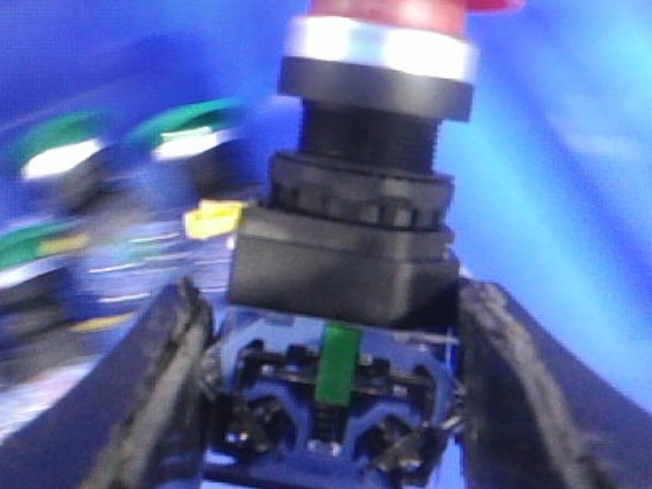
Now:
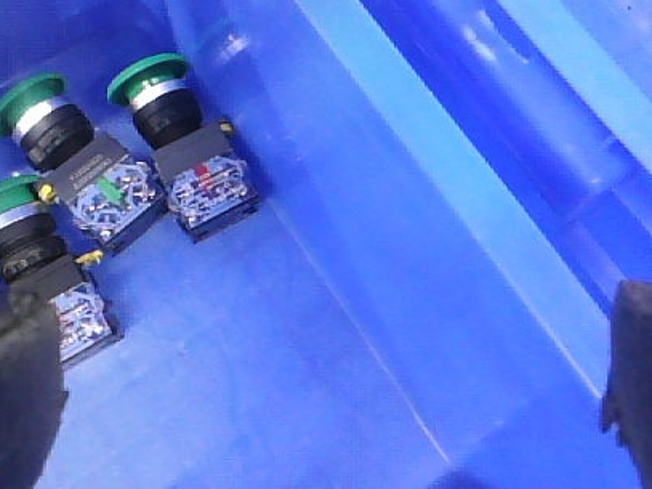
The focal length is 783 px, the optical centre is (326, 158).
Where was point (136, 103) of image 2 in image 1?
[164, 155]
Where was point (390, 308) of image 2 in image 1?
hidden
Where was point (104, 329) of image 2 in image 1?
hidden
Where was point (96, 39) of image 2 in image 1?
[124, 81]
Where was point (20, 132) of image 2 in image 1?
[34, 177]
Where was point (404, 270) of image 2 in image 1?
hidden
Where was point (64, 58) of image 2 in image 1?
[87, 99]
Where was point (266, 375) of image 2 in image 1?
hidden
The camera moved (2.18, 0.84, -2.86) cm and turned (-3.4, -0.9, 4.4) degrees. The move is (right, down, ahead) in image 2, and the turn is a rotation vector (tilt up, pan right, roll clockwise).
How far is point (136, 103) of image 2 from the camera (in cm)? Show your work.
Same point in image 1: (164, 155)
Lens distortion: small
Without the rotation = (164, 155) rotated by (3.4, 0.9, -4.4) degrees = (175, 121)
Parallax in x = 175 − 136 = 39 px
Pixels from centre = 175 − 326 = -151 px
Depth = (focal length × move right − pixels from centre × move ahead) ÷ parallax = (783 × 2.18 − (-151) × (-2.86)) ÷ 39 = (1706.94 − 431.86) ÷ 39 = 1275.08 ÷ 39 = 32.7 cm
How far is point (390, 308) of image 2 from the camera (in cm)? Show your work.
Same point in image 1: hidden, so can't triangulate
Depth by eye ≈ 29.3 cm
